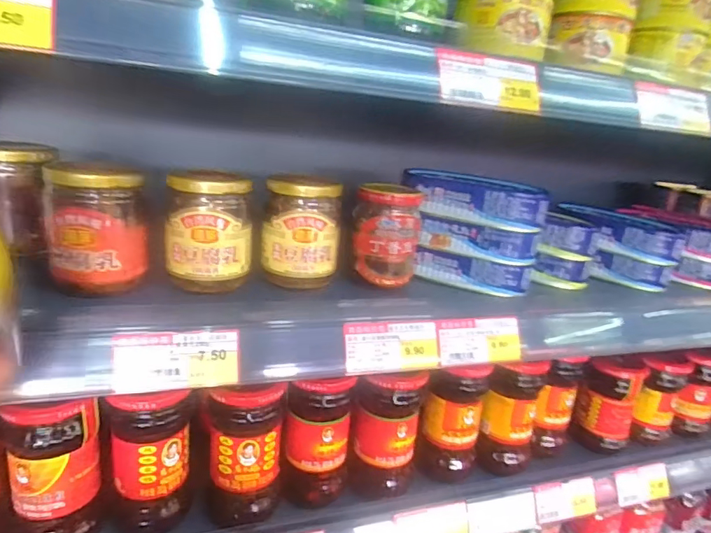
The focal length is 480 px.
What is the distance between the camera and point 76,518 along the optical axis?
0.367 m

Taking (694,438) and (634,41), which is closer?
(634,41)

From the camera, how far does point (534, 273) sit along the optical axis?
19.79 inches

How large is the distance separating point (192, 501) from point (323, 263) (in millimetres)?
245

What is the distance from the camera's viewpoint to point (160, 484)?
381 mm

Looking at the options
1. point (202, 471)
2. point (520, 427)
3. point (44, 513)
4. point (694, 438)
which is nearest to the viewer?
point (44, 513)

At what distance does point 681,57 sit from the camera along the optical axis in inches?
15.97

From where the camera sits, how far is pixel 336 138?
2.230 ft

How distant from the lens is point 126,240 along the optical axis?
350mm

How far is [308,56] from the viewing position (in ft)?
1.033

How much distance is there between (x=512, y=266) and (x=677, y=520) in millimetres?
563

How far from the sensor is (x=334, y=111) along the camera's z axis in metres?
0.662

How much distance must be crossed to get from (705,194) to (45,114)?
92.3 centimetres

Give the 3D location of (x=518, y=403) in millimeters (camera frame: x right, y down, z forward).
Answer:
(167, 140, 485)

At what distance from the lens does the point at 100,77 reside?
0.529 meters

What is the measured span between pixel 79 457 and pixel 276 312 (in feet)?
0.648

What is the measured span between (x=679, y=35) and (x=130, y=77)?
1.759 ft

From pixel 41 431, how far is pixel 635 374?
58.4 cm

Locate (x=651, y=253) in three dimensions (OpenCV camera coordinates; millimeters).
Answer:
(323, -14, 520)

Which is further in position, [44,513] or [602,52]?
[602,52]

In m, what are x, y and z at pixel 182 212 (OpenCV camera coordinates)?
(-0.129, -0.040, 0.355)

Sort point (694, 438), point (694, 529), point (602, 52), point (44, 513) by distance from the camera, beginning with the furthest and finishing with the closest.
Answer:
point (694, 529) → point (694, 438) → point (602, 52) → point (44, 513)

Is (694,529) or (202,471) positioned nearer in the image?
(202,471)
